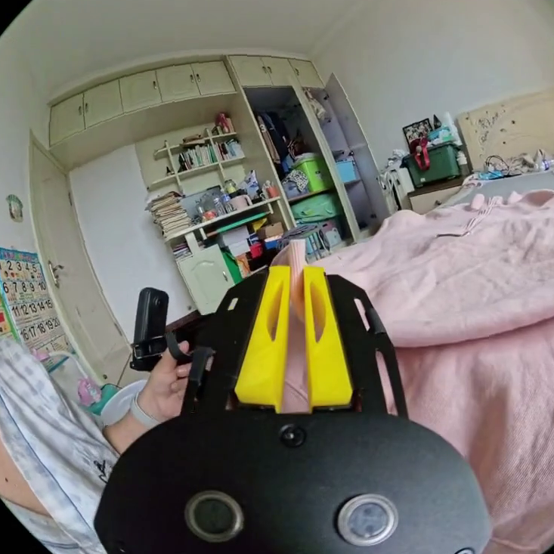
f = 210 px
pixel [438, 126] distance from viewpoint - 123 cm
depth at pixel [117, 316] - 179 cm
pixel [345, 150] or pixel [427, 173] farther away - pixel [345, 150]
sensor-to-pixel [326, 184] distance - 209 cm
